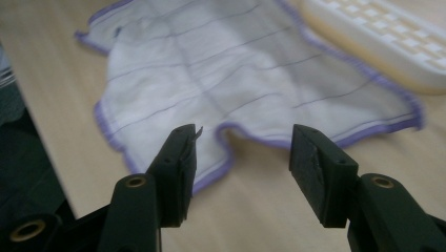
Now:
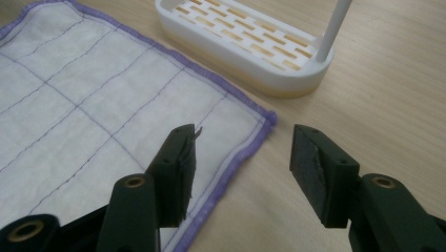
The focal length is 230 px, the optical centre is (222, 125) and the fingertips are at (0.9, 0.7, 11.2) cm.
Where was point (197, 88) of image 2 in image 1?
[335, 72]
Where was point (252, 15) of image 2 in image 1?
[395, 11]
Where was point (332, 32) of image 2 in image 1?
out of view
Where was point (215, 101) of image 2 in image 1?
[353, 86]
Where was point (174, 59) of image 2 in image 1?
[313, 41]
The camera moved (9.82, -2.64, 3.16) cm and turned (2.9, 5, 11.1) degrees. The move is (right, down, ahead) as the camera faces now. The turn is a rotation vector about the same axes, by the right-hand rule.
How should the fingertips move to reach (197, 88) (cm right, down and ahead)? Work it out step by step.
Match in image 1: (335, 72)
Lens distortion: small
Corrected for the turn = (335, 72) rotated by (-2.9, -5, -11.1) degrees = (300, 68)
Shift in x = 300 - 197 = 103 px
Pixels from centre = 300 - 222 = 78 px
Depth = (focal length · move right - pixels from centre · move ahead) / shift = (230 · 9.82 - 78 · 3.16) / 103 = (2258.6 - 246.48) / 103 = 2012.12 / 103 = 19.5 cm
Right of the camera = (x - centre x) · depth / focal length = (197 - 222) · 19.5 / 230 = -2.1 cm
Down from the camera = (y - centre y) · depth / focal length = (88 - 125) · 19.5 / 230 = -3.1 cm
Offset = (right, down, depth) - fingertips = (-2.1, -3.1, 19.5) - (0.9, 0.7, 11.2) = (-3.0, -3.8, 8.3) cm
Between the fingers? no
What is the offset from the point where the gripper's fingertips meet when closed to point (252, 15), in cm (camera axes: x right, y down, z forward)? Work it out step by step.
Match in image 1: (395, 11)
Lens distortion: small
Corrected for the turn = (395, 11) rotated by (-2.9, -5, -11.1) degrees = (340, 4)
Shift in x = 340 - 252 = 88 px
Pixels from centre = 340 - 222 = 118 px
Depth = (focal length · move right - pixels from centre · move ahead) / shift = (230 · 9.82 - 118 · 3.16) / 88 = (2258.6 - 372.88) / 88 = 1885.72 / 88 = 21.4 cm
Right of the camera ≈ 2.9 cm
Down from the camera ≈ -10.5 cm
Offset = (right, down, depth) - fingertips = (2.9, -10.5, 21.4) - (0.9, 0.7, 11.2) = (2.0, -11.2, 10.2) cm
Between the fingers? no
